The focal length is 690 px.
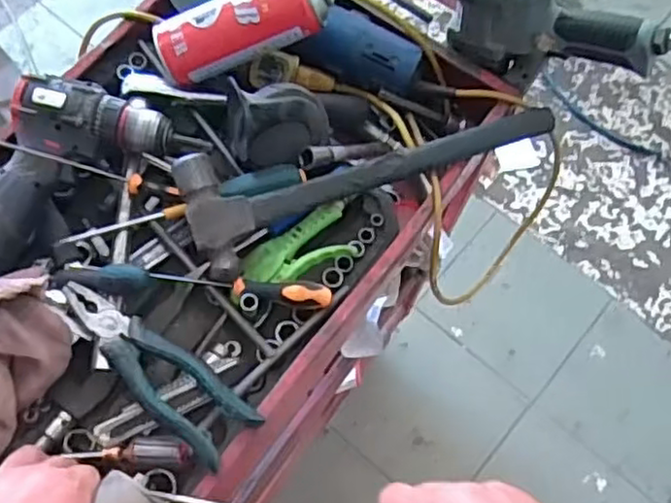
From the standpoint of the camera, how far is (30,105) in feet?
1.975

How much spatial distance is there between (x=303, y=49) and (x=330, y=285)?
25.4 centimetres

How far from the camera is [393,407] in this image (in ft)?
4.480

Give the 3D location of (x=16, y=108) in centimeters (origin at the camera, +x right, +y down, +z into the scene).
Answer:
(-28.2, -12.7, 60.4)

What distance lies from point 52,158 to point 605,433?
1.175 m

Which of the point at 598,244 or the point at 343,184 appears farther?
the point at 598,244

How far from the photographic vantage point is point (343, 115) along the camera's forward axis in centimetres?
73.1

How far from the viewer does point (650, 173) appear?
158.4cm

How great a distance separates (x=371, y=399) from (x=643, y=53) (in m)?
0.905

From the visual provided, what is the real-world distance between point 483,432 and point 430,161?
2.918 feet

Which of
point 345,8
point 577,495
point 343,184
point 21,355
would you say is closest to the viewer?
point 21,355

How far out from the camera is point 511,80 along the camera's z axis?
2.327 feet

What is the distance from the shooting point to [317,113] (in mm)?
652

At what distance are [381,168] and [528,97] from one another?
3.539ft

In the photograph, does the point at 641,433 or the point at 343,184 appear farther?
the point at 641,433

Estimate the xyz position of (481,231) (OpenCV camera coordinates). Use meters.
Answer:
(0.323, -0.044, 1.549)

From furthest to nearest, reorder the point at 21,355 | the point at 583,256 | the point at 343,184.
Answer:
the point at 583,256, the point at 343,184, the point at 21,355

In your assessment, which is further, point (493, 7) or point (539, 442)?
point (539, 442)

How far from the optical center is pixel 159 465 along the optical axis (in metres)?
0.564

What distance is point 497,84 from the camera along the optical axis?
2.310ft

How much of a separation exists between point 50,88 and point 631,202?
131.8 centimetres

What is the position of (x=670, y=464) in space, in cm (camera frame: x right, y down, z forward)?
(64.2, 40.9, 135.2)

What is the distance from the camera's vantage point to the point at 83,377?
59.4cm
